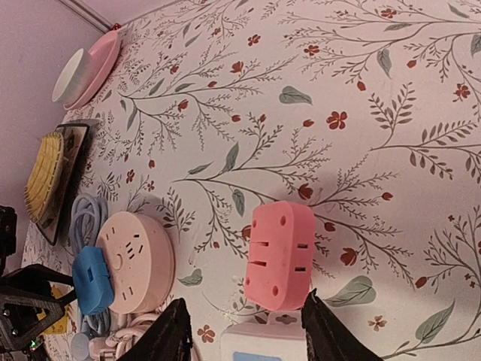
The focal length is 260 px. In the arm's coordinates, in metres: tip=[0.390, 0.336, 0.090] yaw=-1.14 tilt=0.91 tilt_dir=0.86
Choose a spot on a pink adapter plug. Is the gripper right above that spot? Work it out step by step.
Pink adapter plug: at (282, 232)
Where the gripper would land: (282, 298)
Gap right in the image ≈ 0.001 m
Gap up in the image ≈ 0.038 m
Image right, in the arm's axes = (cos(yaw), sin(yaw)) = (cos(-1.14), sin(-1.14)) = (0.418, -0.909)
Image up, in the arm's axes = (-sin(yaw), cos(yaw)) = (0.909, 0.418)
Move = gap right × image right + gap up × image up = 0.001 × (0.418, -0.909) + 0.038 × (0.909, 0.418) = (0.035, 0.015) m
Target = tip + move = (0.390, 0.336) + (0.035, 0.015) = (0.425, 0.351) m
Distance to move = √(0.035² + 0.015²) = 0.038 m
Lined up (within 0.02 m)? 0.038 ≥ 0.02, so no
